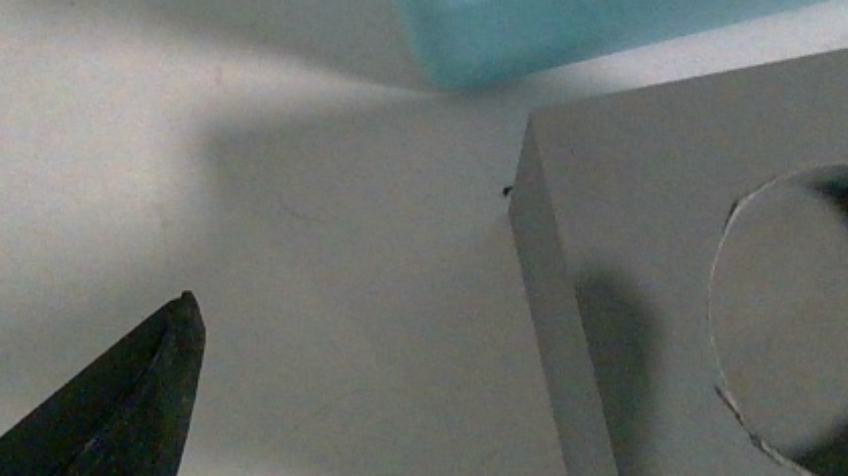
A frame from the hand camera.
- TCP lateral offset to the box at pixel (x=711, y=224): right 1.4 in
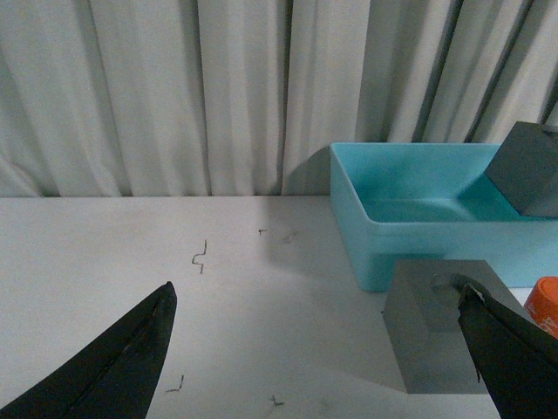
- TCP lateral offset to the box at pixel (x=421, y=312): right 4.3 in
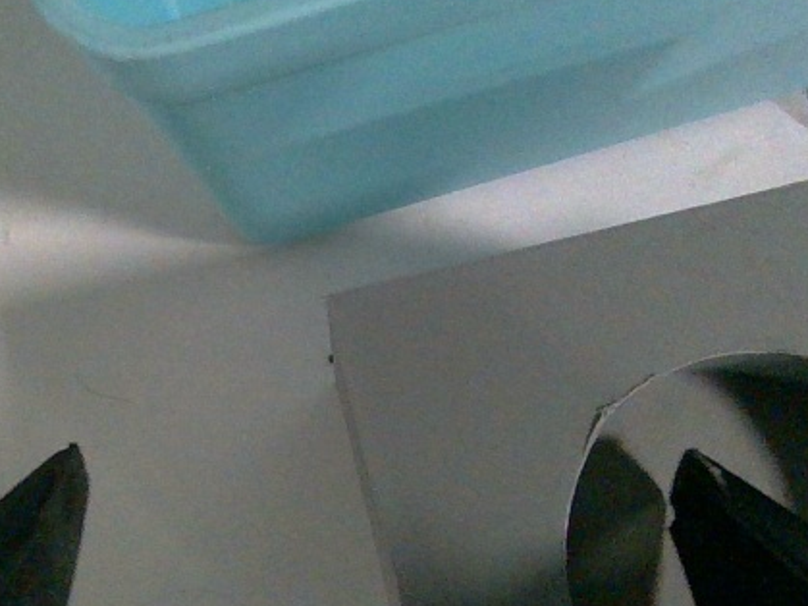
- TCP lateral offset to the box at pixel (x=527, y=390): right 0.8 in
